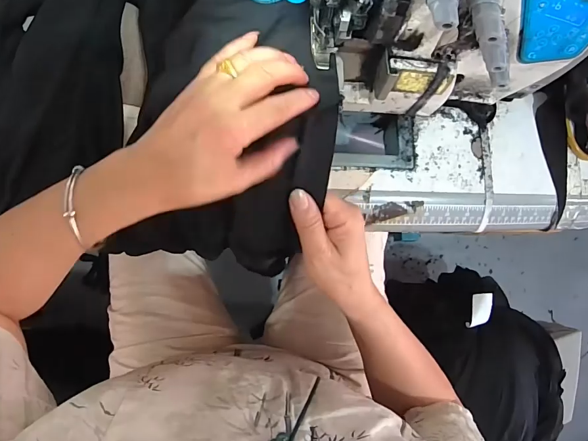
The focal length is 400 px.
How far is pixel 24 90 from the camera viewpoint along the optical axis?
12.40 inches

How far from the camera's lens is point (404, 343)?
1.211 ft

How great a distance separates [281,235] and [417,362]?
0.187 meters

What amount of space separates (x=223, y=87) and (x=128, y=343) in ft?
1.407

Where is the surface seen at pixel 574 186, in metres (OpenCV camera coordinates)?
(0.363, -0.031, 0.425)

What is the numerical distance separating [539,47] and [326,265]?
0.844ft

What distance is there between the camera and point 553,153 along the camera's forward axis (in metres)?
0.419

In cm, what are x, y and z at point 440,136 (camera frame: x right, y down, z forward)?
(16.0, -8.6, 41.1)

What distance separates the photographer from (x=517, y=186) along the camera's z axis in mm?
415

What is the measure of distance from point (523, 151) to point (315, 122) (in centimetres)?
28.3

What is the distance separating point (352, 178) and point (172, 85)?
196 millimetres

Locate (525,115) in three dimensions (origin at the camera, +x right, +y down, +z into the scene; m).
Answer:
(0.284, -0.117, 0.420)

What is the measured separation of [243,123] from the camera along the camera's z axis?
0.246m

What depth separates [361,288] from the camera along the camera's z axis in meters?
0.340

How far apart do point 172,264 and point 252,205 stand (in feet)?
0.894

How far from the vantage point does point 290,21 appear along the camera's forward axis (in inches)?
11.43

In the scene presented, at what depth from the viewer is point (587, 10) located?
218mm

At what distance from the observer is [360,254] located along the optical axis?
1.085 ft
